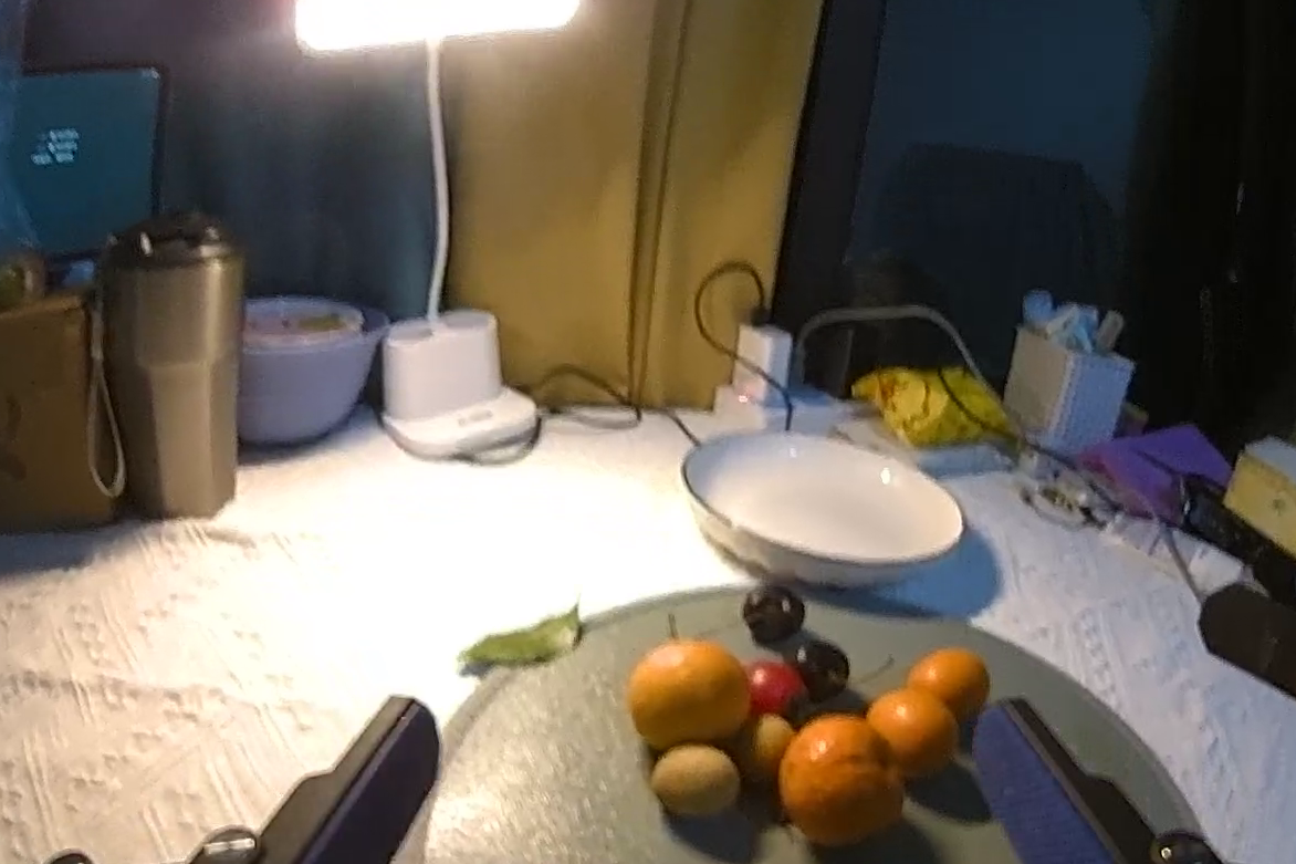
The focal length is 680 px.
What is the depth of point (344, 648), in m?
0.26
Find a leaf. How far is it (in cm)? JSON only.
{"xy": [523, 641], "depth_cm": 28.2}
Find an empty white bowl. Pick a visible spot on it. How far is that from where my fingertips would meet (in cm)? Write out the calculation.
Where the fingertips would meet: pixel (701, 697), depth ≈ 13.1 cm
Empty white bowl: pixel (824, 508), depth ≈ 43.8 cm
Ahead = object depth - fingertip depth = 43.8 - 13.1 = 30.7 cm
Right of the fingertips ≈ 8.0 cm
Down from the fingertips ≈ -4.3 cm
Distance = sqrt(ahead^2 + right^2 + down^2) = sqrt(30.7^2 + 8.0^2 + (-4.3)^2) = 32.0 cm
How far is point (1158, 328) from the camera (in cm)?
96.0
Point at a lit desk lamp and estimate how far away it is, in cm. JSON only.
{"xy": [458, 404], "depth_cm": 47.0}
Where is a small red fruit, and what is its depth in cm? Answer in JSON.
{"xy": [775, 687], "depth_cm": 24.8}
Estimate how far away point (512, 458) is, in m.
0.46
